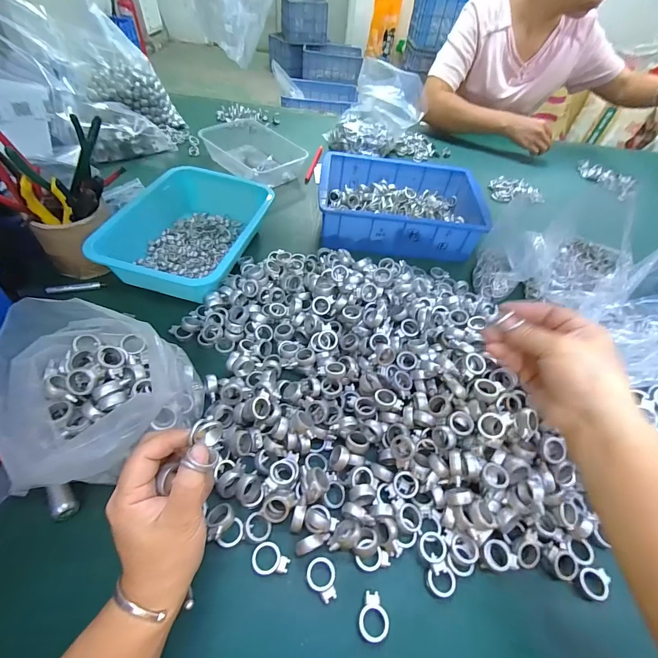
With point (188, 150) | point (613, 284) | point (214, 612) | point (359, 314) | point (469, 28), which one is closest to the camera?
point (214, 612)

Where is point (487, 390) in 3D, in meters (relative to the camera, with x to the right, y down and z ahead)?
(0.178, 0.069, 0.390)

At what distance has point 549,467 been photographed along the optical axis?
1.157 ft

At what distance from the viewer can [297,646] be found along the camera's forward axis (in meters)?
0.293

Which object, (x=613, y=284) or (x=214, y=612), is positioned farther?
(x=613, y=284)

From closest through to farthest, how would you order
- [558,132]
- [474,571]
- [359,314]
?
[474,571] < [359,314] < [558,132]

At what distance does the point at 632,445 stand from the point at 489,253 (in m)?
0.451

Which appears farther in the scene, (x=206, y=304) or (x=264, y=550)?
(x=206, y=304)

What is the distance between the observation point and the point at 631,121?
1.952 meters

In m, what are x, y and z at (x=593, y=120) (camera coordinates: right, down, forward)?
(1.544, -1.218, 2.022)

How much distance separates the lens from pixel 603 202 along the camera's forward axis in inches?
33.80

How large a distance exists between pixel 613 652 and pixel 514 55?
1191 mm

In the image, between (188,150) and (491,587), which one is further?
(188,150)

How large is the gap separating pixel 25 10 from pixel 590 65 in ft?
4.121

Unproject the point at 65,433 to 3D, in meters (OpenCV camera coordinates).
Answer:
(-0.248, 0.098, 0.326)

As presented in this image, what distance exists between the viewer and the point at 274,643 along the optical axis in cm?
29.3

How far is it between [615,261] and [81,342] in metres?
0.775

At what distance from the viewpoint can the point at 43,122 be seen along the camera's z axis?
49.9 cm

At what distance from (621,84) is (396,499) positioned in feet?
4.205

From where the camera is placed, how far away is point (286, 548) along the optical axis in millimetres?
335

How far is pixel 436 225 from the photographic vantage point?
0.588 m

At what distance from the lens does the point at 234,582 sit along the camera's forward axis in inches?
12.33

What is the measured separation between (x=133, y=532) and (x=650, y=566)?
330mm
